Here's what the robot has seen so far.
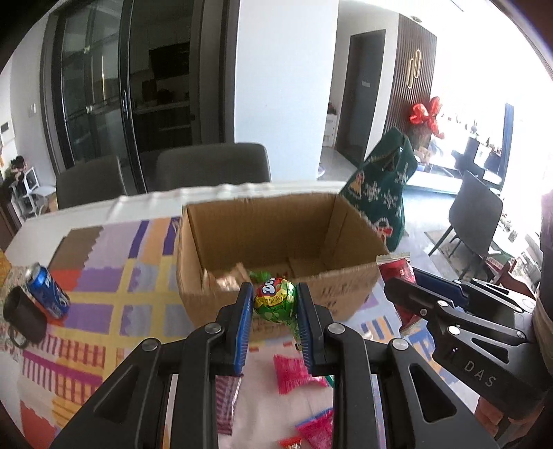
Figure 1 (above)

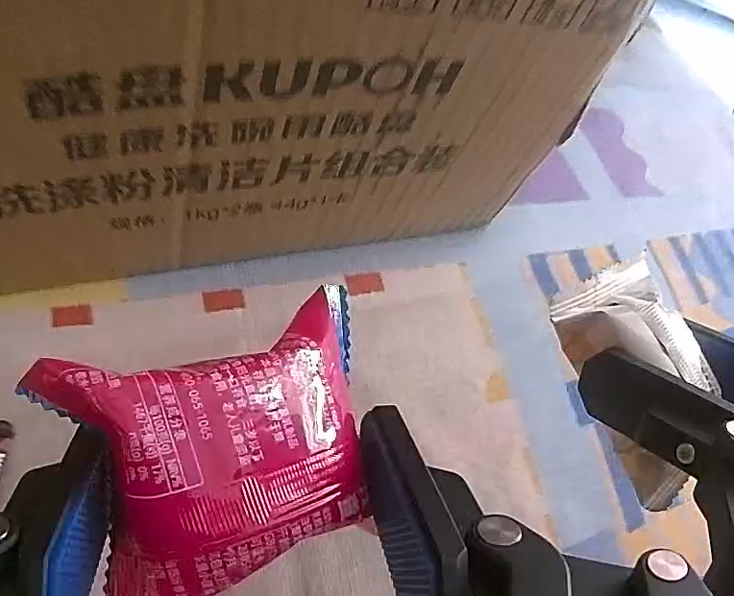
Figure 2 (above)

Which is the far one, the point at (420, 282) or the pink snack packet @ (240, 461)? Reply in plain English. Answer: The point at (420, 282) is further.
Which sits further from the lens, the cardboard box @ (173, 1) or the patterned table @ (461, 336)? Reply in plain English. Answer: That would be the patterned table.
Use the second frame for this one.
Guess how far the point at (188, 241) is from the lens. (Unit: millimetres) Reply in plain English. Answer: It's about 173 mm away.
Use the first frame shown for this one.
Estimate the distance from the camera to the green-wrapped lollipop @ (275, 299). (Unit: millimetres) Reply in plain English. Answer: About 105 mm from the camera.
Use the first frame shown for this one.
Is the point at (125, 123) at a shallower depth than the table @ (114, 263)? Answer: No.
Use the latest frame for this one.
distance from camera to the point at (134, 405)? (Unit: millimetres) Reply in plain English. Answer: I'd estimate 93 mm.
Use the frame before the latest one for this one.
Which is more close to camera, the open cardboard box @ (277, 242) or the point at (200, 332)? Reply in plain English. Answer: The point at (200, 332) is the nearer one.
